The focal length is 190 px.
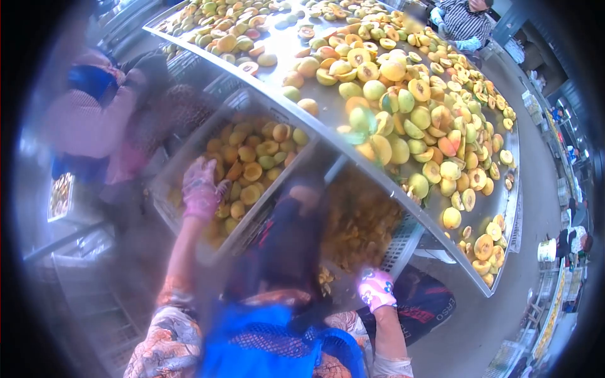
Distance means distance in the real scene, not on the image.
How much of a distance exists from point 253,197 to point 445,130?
1.957ft

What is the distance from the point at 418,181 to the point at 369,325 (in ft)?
1.146

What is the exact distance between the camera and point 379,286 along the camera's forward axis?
1.182ft

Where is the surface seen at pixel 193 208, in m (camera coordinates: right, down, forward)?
(-0.248, 0.030, 0.353)

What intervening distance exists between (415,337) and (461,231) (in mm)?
300

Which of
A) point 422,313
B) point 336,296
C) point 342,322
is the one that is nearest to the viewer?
point 422,313

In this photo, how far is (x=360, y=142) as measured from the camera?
365mm

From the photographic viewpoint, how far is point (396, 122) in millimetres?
408

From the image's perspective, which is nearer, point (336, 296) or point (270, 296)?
point (270, 296)

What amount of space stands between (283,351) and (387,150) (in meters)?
0.402

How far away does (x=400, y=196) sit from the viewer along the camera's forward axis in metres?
0.354

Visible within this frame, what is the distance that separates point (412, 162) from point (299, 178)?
311 millimetres

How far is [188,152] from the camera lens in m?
0.541

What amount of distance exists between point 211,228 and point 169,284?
10.84 inches

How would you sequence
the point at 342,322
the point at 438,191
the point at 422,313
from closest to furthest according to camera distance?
the point at 422,313
the point at 342,322
the point at 438,191

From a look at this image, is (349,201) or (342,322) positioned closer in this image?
(342,322)

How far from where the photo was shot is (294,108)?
393 millimetres

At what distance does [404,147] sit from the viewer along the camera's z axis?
15.63 inches

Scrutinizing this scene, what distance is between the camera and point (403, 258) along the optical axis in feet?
1.692

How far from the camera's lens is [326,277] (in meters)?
0.714

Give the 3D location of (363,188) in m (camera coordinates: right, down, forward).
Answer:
(0.204, -0.024, 0.737)

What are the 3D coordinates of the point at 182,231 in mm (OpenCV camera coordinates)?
(-267, 78, 332)

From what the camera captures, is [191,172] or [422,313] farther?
[191,172]
